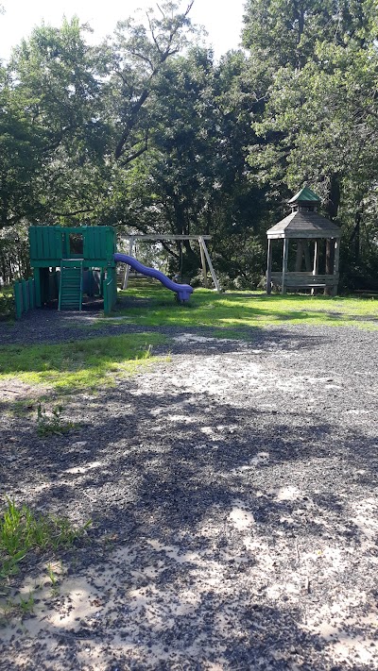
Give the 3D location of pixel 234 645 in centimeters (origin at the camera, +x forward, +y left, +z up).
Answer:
(215, -19, -126)

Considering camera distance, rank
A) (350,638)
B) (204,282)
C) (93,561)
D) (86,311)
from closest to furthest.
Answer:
(350,638) < (93,561) < (86,311) < (204,282)

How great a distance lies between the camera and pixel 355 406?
5.39 m

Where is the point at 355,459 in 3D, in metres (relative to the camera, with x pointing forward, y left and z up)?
(4.03, -1.27, -0.94)

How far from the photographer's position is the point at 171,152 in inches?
949

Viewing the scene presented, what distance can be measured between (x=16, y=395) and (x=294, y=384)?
3.17 meters

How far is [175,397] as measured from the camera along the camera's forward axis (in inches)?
225

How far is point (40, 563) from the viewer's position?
273cm

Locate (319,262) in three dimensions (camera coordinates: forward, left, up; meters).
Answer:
(26.19, -6.46, 3.59)

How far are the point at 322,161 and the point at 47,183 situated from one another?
10.4 m

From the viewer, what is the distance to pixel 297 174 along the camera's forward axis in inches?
755

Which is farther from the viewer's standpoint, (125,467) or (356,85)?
(356,85)

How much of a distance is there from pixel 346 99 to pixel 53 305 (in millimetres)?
10104

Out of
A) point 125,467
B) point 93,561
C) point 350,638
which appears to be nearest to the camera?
point 350,638

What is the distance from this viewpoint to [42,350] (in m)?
8.30

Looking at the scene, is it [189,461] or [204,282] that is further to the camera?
[204,282]

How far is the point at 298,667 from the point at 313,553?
2.68 feet

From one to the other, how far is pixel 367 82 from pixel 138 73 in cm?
1411

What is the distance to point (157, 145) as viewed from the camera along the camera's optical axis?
24.2m

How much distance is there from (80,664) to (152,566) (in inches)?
27.1

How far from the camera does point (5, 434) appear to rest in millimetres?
4625

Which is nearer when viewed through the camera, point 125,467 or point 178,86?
point 125,467

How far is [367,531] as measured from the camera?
9.89ft
